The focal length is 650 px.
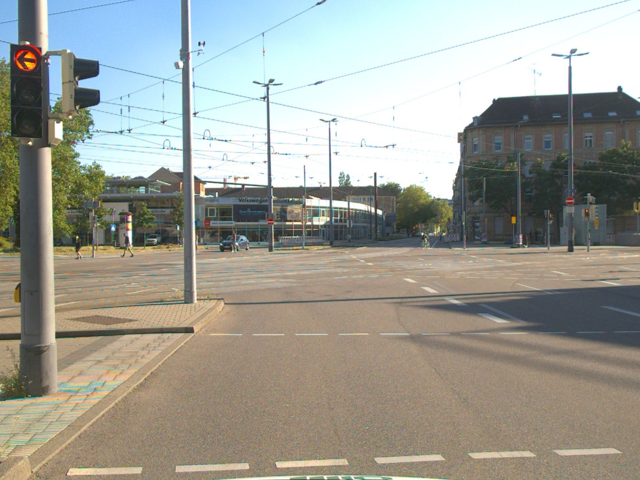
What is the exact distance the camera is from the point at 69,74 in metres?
6.10

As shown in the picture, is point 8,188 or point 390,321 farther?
point 8,188

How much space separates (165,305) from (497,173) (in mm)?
71625

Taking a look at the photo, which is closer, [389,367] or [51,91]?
[51,91]

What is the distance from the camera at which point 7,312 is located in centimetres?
1318

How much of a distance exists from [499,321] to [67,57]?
910 cm

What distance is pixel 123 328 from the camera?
10.1 meters

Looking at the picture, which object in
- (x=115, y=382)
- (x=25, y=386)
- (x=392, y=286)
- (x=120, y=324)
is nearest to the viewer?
(x=25, y=386)

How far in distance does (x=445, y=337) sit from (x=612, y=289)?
1141 cm

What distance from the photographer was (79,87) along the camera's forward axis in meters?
6.09

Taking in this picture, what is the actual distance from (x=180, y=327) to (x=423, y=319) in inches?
192

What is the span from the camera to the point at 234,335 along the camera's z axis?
1016cm

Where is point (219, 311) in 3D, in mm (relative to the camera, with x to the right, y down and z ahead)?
(-1986, 1345, 12779)

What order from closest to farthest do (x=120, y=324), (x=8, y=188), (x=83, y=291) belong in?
(x=120, y=324) < (x=83, y=291) < (x=8, y=188)

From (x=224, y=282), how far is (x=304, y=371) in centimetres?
1364

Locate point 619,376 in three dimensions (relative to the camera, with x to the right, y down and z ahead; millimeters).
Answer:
(3417, 1489, 7458)

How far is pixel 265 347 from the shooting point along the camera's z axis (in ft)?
29.7

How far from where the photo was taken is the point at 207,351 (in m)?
8.64

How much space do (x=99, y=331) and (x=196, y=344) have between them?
5.91ft

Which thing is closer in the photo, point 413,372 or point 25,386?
point 25,386

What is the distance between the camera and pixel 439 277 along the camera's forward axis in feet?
75.7

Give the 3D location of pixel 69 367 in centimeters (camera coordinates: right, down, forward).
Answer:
(-290, 140, 742)

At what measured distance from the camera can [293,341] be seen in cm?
965
